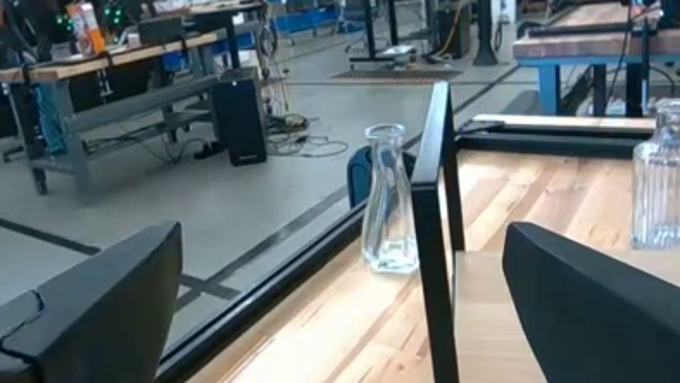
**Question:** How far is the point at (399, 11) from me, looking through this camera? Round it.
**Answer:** Approximately 5.1 m.

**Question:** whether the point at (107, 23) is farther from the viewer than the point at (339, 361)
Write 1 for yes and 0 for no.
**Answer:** 1

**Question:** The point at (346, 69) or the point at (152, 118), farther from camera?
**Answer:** The point at (346, 69), I'd say.

